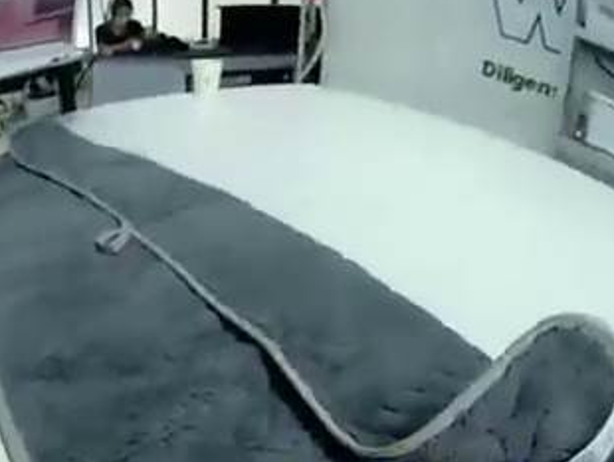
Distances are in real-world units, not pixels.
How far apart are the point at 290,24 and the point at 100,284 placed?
3.47m

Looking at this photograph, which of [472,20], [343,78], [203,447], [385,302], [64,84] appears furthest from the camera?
[343,78]

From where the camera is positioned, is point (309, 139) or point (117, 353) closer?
point (117, 353)

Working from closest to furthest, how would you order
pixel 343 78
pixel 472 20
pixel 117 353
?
1. pixel 117 353
2. pixel 472 20
3. pixel 343 78

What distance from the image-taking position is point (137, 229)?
0.31 metres

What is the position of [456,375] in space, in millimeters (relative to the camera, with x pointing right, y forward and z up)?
(82, 204, -72)

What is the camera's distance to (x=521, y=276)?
1.098 ft

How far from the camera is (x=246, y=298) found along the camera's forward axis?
0.796 ft

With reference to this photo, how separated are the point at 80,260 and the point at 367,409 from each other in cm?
21.1

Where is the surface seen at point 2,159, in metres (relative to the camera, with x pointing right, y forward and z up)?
(-0.403, 0.460, 0.114)

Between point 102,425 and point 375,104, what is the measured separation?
1.04m

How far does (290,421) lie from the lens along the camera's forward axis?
6.60 inches

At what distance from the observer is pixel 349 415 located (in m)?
0.17

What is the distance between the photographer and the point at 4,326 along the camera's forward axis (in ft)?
0.62

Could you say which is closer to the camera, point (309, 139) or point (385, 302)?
point (385, 302)

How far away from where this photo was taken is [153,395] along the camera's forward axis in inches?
6.57

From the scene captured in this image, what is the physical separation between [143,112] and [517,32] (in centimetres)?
243.1

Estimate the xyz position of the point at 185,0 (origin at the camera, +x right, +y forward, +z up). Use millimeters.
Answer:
(-1254, 4307, 2770)

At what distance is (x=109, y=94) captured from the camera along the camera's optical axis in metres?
2.60

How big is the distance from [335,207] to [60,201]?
26.0 cm

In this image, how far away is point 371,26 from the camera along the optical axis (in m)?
2.63

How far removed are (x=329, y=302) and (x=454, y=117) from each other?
268.5cm

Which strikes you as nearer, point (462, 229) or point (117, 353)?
point (117, 353)
